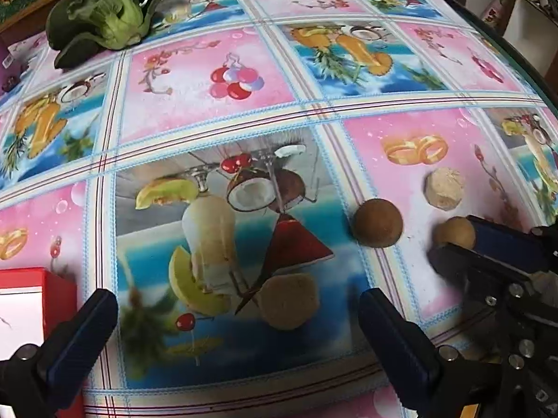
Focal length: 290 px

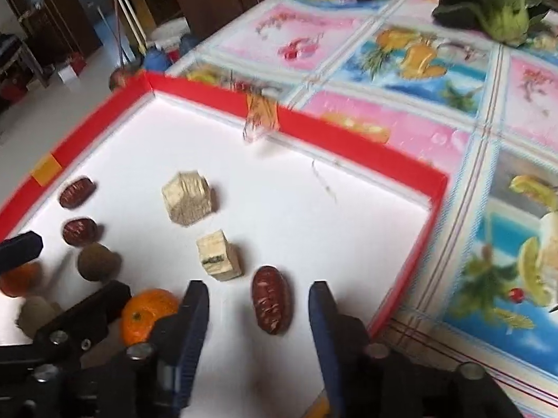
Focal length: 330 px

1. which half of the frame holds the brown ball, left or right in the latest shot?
Left
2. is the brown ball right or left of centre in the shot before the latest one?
Right
